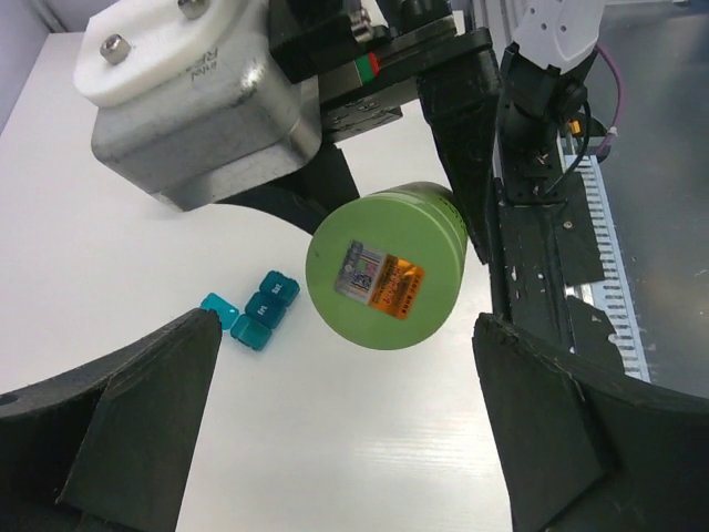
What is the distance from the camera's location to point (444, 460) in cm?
41.4

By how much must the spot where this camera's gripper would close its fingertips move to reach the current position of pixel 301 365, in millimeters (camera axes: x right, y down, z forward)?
(-54, 85, 315)

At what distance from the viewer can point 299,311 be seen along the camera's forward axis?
0.490 metres

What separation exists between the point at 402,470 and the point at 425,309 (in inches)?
13.04

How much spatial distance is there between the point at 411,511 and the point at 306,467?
10.7 centimetres

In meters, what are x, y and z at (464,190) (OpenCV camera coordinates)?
(0.044, -0.032, 0.176)

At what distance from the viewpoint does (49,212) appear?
1.903ft

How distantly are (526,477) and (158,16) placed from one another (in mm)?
129

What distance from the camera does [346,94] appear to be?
0.131 meters

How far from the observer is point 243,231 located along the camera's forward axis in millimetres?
541

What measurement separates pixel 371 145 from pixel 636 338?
15.03 inches

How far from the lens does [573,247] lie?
49.0cm

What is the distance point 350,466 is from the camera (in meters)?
0.419

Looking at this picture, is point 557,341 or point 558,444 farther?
point 557,341

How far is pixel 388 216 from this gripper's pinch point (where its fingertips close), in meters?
0.040

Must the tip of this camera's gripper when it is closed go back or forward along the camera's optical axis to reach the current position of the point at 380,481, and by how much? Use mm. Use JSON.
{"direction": "forward", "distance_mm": 262}

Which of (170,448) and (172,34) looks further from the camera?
(170,448)

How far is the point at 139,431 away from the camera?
0.094 metres

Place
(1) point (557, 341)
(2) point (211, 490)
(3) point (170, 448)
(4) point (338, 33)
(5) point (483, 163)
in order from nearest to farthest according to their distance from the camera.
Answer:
(4) point (338, 33)
(3) point (170, 448)
(5) point (483, 163)
(2) point (211, 490)
(1) point (557, 341)

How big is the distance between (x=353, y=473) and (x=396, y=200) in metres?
0.358

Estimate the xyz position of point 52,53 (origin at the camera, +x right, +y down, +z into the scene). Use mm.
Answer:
(-508, -360, 721)

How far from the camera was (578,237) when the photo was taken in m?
0.494

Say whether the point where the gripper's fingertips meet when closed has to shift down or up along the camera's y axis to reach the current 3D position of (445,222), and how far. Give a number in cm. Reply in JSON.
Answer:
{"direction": "up", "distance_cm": 3.3}

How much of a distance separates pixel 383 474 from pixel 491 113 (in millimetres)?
371

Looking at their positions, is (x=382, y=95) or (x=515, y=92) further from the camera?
(x=515, y=92)

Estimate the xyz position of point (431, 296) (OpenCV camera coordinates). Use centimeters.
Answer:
(2.3, 0.9, 13.4)

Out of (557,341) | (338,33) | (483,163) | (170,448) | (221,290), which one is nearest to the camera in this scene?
(338,33)
